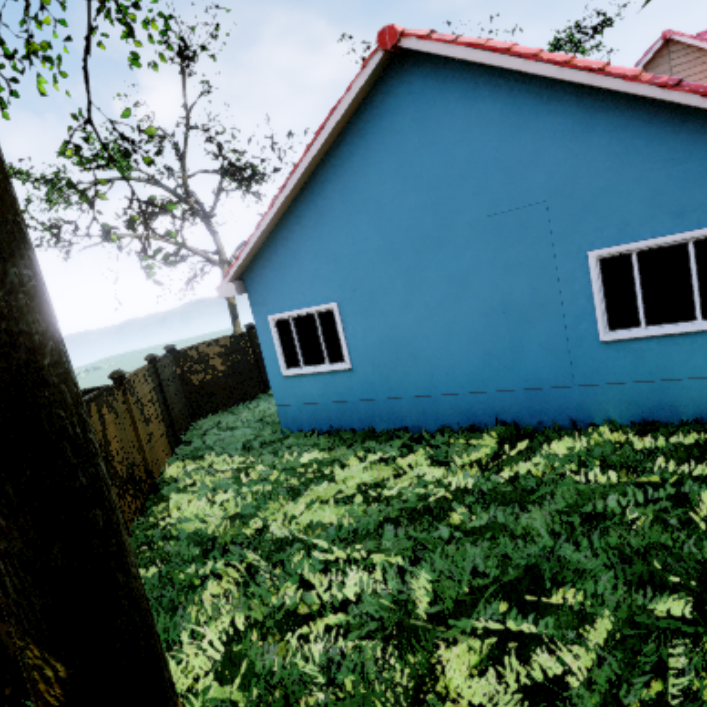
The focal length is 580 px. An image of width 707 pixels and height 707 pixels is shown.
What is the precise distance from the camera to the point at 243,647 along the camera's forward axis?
547 cm

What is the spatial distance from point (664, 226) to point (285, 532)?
683cm

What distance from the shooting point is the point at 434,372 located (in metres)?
11.1

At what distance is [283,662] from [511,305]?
22.7ft

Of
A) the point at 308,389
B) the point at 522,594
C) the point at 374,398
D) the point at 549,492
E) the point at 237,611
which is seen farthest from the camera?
the point at 308,389

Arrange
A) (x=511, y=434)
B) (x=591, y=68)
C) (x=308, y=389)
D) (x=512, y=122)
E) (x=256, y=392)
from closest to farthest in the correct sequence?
1. (x=591, y=68)
2. (x=512, y=122)
3. (x=511, y=434)
4. (x=308, y=389)
5. (x=256, y=392)

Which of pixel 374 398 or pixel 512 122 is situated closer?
pixel 512 122

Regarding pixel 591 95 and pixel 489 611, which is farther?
pixel 591 95

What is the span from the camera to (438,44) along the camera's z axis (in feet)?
30.8

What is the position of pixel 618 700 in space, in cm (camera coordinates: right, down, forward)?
(202, 265, 424)

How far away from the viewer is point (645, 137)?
325 inches

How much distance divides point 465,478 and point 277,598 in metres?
3.51

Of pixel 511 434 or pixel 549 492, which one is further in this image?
pixel 511 434

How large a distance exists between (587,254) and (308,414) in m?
6.92

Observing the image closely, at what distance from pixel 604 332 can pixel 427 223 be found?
11.6 ft

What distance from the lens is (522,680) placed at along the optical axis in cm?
422

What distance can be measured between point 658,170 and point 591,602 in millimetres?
6081

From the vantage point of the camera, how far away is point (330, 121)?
10.8 m

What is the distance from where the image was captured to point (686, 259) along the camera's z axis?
8.30m

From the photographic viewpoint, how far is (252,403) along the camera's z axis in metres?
18.9

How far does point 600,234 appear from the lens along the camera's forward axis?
8.87 m

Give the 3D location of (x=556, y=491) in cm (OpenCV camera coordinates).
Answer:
(260, 177, 731)

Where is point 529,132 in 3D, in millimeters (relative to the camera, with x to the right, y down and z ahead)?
(2699, -3357, 9159)
